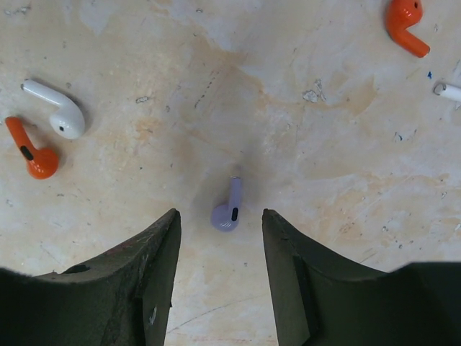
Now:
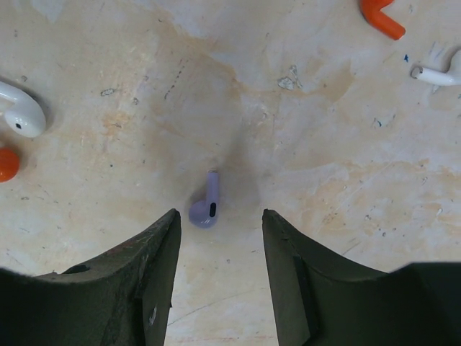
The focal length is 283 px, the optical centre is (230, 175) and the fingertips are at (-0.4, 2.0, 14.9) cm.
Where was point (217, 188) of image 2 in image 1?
[239, 194]
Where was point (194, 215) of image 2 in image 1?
[215, 218]
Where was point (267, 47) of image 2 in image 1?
[294, 61]
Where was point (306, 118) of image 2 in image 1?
[328, 130]
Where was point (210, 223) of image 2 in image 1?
[231, 227]
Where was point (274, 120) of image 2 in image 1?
[297, 131]
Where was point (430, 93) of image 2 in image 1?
[452, 109]
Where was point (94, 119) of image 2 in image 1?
[128, 124]
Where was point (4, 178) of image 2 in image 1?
[44, 175]
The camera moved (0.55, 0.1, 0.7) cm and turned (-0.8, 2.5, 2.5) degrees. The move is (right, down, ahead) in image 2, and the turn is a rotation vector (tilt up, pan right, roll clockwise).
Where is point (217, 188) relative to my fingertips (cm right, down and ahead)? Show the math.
Same point in image 1: (239, 194)
Lens distortion: small
Without the rotation = (239, 194) rotated by (0.8, -2.5, -2.5) degrees = (227, 190)
Parallax in x = 227 − 217 = 10 px
Pixels from centre = 227 − 230 = -3 px
Depth = (focal length × move right − pixels from centre × move ahead) ÷ parallax = (283 × 0.55 − (-3) × 0.7) ÷ 10 = (155.65 − (-2.1)) ÷ 10 = 157.75 ÷ 10 = 15.8 cm
Right of the camera = (x − centre x) × depth ÷ focal length = (217 − 230) × 15.8 ÷ 283 = -0.7 cm
Down from the camera = (y − centre y) × depth ÷ focal length = (188 − 175) × 15.8 ÷ 283 = 0.7 cm
Offset = (right, down, depth) − fingertips = (-0.7, 0.7, 15.8) − (-0.4, 2.0, 14.9) = (-0.3, -1.3, 0.9) cm
Between the fingers? no
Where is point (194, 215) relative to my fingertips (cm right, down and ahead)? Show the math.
Same point in image 1: (215, 218)
Lens distortion: small, but the parallax is too slight for a reliable depth
Depth ≈ 16.0 cm
Right of the camera = (x − centre x) × depth ÷ focal length = (194 − 230) × 16.0 ÷ 283 = -2.0 cm
Down from the camera = (y − centre y) × depth ÷ focal length = (215 − 175) × 16.0 ÷ 283 = 2.3 cm
Offset = (right, down, depth) − fingertips = (-2.0, 2.3, 16.0) − (-0.4, 2.0, 14.9) = (-1.6, 0.3, 1.1) cm
Between the fingers? maybe
